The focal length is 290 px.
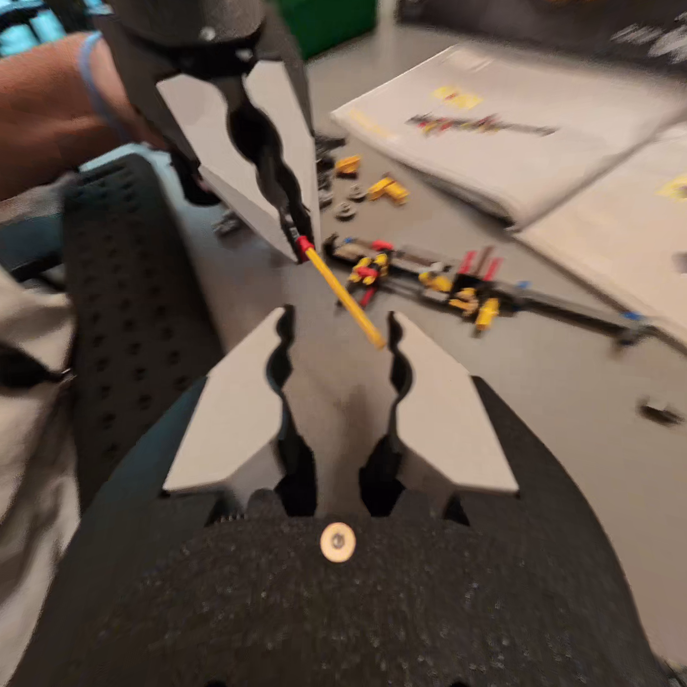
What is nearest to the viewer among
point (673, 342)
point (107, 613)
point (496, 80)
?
point (107, 613)

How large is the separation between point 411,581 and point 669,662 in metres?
0.177

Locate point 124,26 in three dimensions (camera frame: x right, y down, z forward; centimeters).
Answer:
(-9.9, -14.3, 13.0)

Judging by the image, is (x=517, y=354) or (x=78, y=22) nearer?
(x=517, y=354)

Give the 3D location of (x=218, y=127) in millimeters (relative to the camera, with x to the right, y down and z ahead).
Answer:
(-62, -106, 142)

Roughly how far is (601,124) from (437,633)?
37.6 cm

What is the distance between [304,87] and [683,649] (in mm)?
320

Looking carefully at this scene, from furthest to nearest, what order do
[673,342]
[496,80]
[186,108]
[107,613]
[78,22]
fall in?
[78,22] > [496,80] > [673,342] > [186,108] > [107,613]

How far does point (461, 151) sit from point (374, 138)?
0.302 feet

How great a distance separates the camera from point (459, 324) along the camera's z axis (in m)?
0.201

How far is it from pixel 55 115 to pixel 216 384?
0.269 m

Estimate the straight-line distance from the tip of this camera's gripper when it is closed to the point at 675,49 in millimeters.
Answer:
427

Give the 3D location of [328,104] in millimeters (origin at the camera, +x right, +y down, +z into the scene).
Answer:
(-18, -286, 344)

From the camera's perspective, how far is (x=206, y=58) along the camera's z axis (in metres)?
0.146

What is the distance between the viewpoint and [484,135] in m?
0.273

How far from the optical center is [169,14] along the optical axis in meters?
0.135

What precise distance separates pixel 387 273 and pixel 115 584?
0.215 meters

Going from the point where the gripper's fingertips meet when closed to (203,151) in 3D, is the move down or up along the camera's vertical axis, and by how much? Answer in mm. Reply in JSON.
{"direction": "up", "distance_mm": 78}

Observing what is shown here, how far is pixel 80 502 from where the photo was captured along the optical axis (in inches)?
6.29

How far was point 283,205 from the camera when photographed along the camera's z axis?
19.6cm

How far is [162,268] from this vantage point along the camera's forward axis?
234 mm

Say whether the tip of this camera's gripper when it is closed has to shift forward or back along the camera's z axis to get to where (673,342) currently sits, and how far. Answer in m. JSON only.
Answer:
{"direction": "forward", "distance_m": 0.025}

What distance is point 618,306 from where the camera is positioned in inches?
7.56

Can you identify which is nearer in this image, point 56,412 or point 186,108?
point 186,108

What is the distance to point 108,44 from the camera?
131 millimetres

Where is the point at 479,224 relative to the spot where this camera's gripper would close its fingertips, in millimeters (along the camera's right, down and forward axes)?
(113, -83, 85)

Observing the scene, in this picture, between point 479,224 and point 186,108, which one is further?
point 479,224
